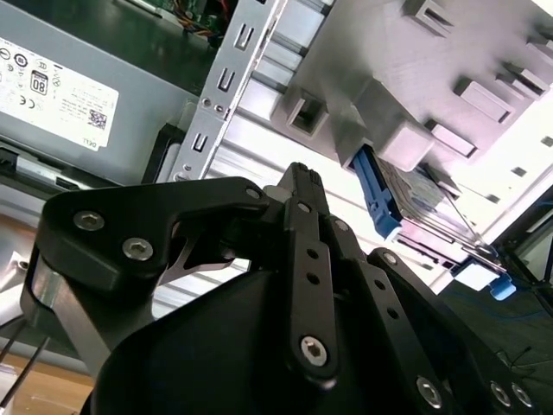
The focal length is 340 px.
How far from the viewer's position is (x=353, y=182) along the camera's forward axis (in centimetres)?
39.4

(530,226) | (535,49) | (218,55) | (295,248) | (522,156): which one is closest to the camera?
(295,248)

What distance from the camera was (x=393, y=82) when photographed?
0.327 metres

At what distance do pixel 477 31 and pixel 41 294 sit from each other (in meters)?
0.368

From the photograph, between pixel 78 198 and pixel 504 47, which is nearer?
pixel 78 198

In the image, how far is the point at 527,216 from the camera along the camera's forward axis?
1.252m

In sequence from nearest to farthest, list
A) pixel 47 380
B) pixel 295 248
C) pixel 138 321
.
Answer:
pixel 138 321 < pixel 295 248 < pixel 47 380

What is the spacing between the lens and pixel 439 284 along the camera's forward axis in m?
0.471

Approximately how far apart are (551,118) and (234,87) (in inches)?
13.80

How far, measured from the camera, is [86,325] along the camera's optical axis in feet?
0.228

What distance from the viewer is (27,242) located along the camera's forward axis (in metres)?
0.434

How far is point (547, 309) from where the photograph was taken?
3.559 ft

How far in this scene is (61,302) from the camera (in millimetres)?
75

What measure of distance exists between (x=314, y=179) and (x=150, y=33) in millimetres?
234

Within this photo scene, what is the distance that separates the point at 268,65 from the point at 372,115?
12.0 centimetres

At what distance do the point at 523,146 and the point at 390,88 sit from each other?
0.166 m

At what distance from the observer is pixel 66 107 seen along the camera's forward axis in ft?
0.642

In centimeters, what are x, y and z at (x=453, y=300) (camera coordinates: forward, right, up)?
(157.1, 82.2, -43.9)

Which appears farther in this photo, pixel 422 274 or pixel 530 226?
pixel 530 226

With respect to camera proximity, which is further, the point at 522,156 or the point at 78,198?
the point at 522,156

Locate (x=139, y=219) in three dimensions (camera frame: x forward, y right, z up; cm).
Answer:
(8.3, -3.3, -0.3)

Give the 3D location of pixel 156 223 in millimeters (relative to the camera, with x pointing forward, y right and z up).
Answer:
(84, -29, -4)

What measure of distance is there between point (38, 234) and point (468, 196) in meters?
0.428
